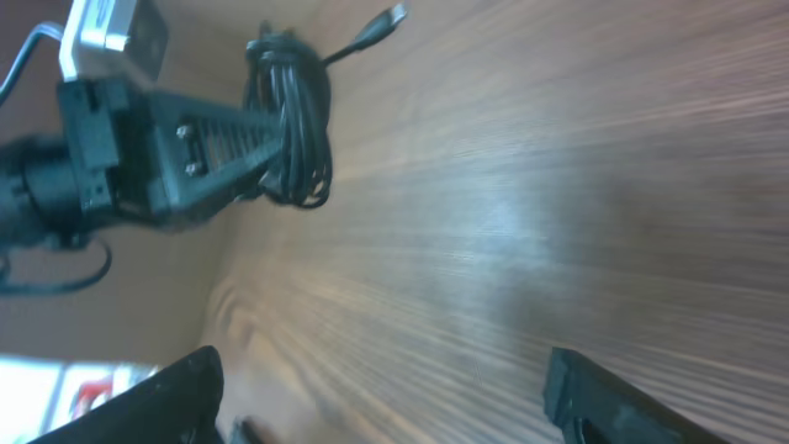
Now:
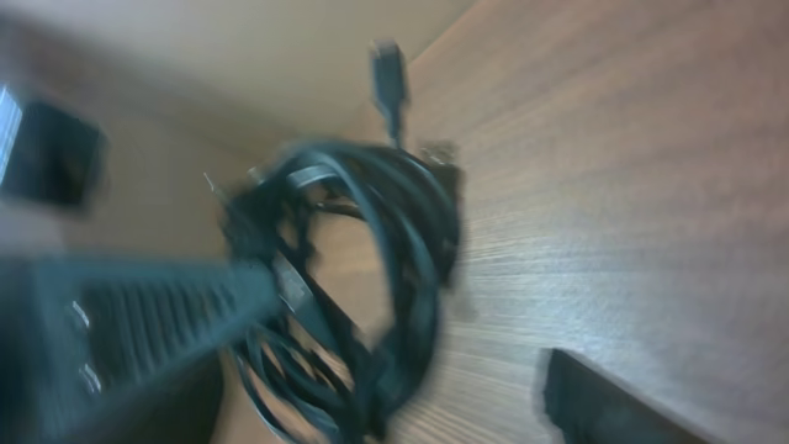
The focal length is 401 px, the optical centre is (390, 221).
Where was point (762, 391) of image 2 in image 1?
[695, 256]
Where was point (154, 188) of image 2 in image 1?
hidden
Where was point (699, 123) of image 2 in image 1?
[671, 22]
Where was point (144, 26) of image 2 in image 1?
out of view
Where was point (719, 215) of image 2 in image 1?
[679, 109]
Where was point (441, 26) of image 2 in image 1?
out of view
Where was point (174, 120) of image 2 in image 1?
hidden
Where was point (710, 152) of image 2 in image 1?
[678, 50]
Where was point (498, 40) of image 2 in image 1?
out of view
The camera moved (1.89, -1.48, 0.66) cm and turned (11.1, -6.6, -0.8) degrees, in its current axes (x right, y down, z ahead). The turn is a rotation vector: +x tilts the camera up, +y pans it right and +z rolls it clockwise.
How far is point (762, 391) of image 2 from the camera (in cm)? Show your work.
Match in image 1: (695, 256)
Lens distortion: small
With the camera's turn undone = (695, 256) rotated by (-11.1, 6.6, 0.8) degrees = (789, 350)
Parallax in y = 350 - 391 = -41 px
Pixels from centre = 350 - 221 = 129 px
Depth = (focal length * move down - pixels from centre * move ahead) / parallax = (401 * (-1.48) - 129 * 0.66) / (-41) = (-593.48 - 85.14) / (-41) = -678.62 / (-41) = 16.6 cm
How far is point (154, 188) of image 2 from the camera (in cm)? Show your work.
Match in image 1: hidden, so can't triangulate
Depth ≈ 89.6 cm
